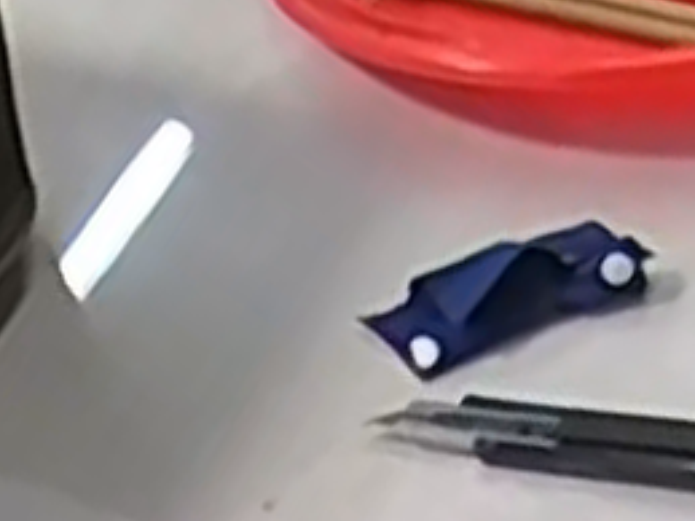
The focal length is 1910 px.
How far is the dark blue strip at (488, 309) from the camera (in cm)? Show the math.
Edge pixels: (383, 343), (644, 244)
True size ≈ 6.8 cm
Size in the image = √((644 - 383)² + (343 - 244)²) = 279 px
Depth = focal length · true size / size in the image = 1910 · 6.8 / 279 = 46.6 cm
